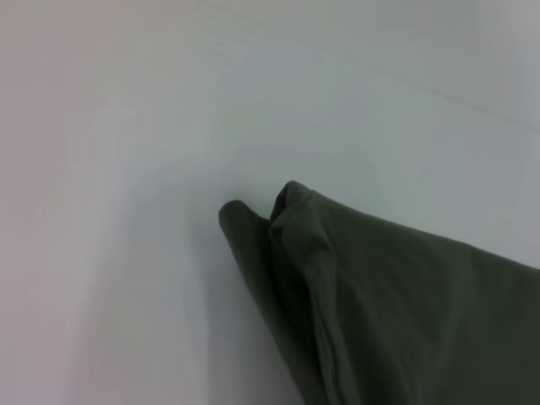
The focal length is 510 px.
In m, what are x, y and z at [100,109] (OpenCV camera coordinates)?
(-0.081, -0.048, 0.257)

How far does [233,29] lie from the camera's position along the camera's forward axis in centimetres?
33.7

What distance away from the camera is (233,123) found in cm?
29.5

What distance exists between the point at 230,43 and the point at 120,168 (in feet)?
0.422

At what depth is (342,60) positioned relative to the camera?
380 millimetres

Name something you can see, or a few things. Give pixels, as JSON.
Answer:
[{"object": "shirt", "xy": [397, 296]}]

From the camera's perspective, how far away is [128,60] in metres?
0.282

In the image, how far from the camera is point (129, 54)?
285 mm

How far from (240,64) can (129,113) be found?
3.56 inches

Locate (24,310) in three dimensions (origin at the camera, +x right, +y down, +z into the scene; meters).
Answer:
(-0.090, 0.040, 0.196)

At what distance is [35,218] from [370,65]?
275mm

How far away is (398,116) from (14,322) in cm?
28.8

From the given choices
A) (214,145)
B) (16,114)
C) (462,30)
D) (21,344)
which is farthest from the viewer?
(462,30)

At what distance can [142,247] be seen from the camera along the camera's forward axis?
0.231m

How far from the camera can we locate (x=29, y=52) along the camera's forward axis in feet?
0.840

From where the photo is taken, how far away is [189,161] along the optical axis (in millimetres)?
267

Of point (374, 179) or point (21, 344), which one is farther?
point (374, 179)

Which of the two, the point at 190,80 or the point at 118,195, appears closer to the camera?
the point at 118,195
